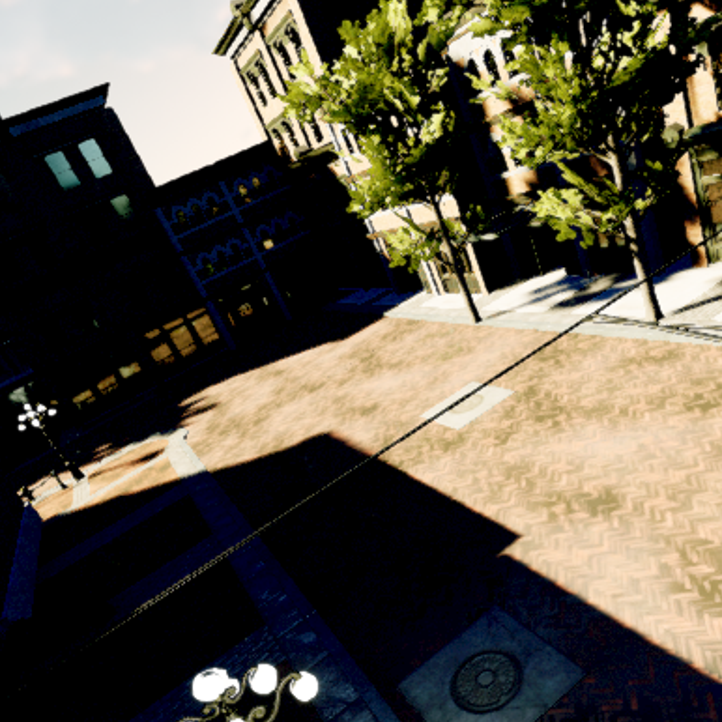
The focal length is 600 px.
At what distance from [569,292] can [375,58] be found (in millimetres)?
9749

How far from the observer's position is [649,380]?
13754 mm

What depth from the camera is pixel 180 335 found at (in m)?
37.6

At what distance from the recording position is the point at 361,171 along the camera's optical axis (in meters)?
29.4

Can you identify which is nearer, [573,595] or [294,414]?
[573,595]

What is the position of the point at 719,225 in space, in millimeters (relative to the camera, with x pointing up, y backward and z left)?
(3934, -17637, -10571)

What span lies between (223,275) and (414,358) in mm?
19064

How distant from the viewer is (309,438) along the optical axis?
19444mm

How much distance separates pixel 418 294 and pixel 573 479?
20.0 metres

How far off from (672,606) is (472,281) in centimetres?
1961

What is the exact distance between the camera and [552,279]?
2358 centimetres

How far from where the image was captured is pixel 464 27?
71.8 ft

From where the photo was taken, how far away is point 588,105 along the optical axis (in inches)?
536

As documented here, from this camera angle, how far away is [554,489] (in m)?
11.5

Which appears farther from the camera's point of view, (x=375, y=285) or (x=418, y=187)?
(x=375, y=285)

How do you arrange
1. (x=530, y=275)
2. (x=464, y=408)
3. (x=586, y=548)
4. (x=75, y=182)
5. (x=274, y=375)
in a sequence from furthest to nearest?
1. (x=75, y=182)
2. (x=274, y=375)
3. (x=530, y=275)
4. (x=464, y=408)
5. (x=586, y=548)

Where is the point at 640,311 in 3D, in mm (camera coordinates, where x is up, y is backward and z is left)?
(1398, -17265, -8163)

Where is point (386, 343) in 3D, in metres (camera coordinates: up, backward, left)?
(0.65, -25.72, -1.12)

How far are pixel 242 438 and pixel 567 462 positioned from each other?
13.4 meters

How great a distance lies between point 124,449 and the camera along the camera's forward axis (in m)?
27.5

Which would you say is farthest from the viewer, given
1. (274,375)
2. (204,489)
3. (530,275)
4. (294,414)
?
(274,375)

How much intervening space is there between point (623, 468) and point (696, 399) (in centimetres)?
262

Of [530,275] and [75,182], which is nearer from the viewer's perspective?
[530,275]
